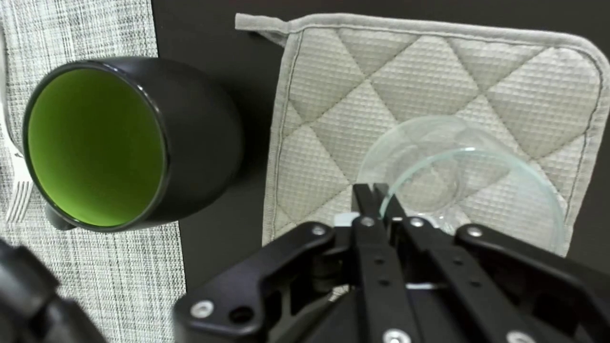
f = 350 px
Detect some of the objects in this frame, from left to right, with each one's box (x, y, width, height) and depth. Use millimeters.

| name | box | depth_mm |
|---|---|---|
| silver fork | [0, 26, 33, 196] | 321 |
| woven gray placemat | [0, 0, 185, 343] | 320 |
| black and green mug | [23, 57, 221, 175] | 234 |
| quilted beige pot holder | [236, 14, 374, 241] | 243 |

